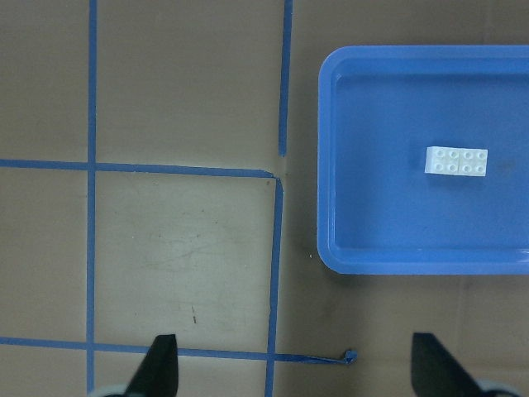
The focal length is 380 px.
How far does the hand need to go straight ahead to be even with the white block @ (464,161)? No need to be exact.
Approximately 305 millimetres.
My hand camera: how far up or down to the white block @ (464,161) from my aim? No need to be exact.
Up by 69 millimetres.
what sideways move puts the gripper in line with the white block @ (464,161)? No need to be exact.
Right by 219 millimetres.
how far r the fingers from the blue tray @ (392,218)
No need to be exact.
Approximately 356 millimetres.
